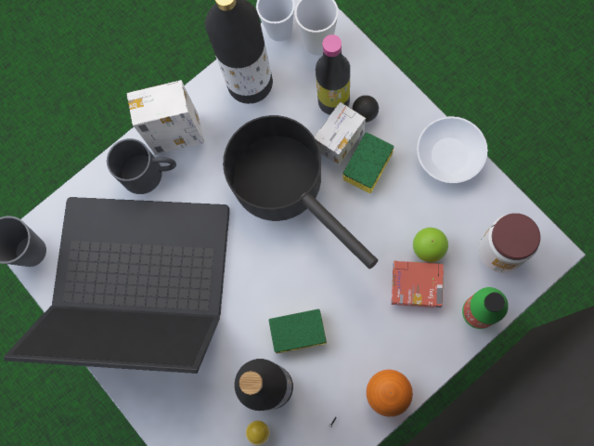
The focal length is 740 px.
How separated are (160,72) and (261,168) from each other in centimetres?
95.1

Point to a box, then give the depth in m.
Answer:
(418, 283), 1.286 m

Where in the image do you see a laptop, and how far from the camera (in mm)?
[133,286], 1328 mm

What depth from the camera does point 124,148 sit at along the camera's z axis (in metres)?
1.343

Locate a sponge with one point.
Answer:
[297, 331]

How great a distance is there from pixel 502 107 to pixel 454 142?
819 millimetres

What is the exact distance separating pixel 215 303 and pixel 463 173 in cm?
50.1

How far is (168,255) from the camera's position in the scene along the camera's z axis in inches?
52.72

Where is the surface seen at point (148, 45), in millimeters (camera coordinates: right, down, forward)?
(-441, -527, 2218)

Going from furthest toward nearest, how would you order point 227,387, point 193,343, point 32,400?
point 32,400, point 227,387, point 193,343

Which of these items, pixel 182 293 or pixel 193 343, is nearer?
pixel 193 343

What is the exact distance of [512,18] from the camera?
216.8 cm

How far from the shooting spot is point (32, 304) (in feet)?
6.748

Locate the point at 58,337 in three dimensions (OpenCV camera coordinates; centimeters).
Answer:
(-38.9, 18.7, 121.6)

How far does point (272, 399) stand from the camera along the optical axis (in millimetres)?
1081

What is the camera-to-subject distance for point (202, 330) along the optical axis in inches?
49.32

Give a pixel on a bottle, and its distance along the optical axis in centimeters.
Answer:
[239, 49], 119.5 centimeters

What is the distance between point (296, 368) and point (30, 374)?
3.385 feet

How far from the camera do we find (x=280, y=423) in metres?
1.271

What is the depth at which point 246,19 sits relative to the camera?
3.814 feet

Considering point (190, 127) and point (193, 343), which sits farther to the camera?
point (190, 127)
